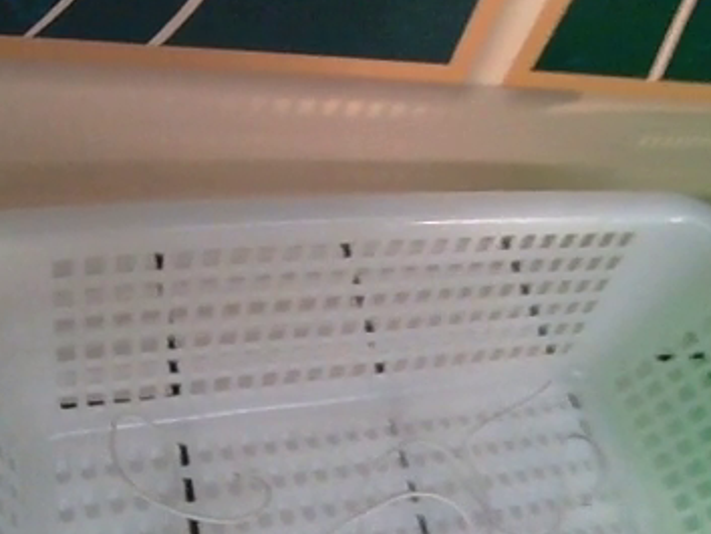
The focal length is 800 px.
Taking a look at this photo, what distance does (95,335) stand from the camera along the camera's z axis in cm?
29.7

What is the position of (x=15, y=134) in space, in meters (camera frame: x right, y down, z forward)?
(-0.144, -0.056, 0.334)

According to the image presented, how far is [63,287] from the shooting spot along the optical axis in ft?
0.91

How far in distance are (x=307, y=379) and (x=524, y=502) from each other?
11.5 centimetres

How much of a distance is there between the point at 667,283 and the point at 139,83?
0.824 ft

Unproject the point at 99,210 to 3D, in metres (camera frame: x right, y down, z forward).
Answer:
(-0.088, -0.019, 0.272)

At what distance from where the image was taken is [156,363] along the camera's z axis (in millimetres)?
320

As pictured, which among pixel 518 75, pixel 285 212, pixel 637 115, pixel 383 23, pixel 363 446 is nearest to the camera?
pixel 285 212

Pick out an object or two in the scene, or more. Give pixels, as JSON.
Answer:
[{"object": "thin whitish cable", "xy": [403, 498]}]

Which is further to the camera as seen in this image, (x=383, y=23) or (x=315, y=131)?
(x=315, y=131)

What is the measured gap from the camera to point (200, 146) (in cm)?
36.5

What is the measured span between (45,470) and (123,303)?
77 mm

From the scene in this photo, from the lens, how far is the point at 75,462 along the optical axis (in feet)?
1.03

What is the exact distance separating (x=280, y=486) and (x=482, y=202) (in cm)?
14.6

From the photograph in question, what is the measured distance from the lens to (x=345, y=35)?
1.106 feet

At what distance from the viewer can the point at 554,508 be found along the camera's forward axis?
36.7cm

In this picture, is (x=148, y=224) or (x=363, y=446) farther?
(x=363, y=446)

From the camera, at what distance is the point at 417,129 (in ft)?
1.29
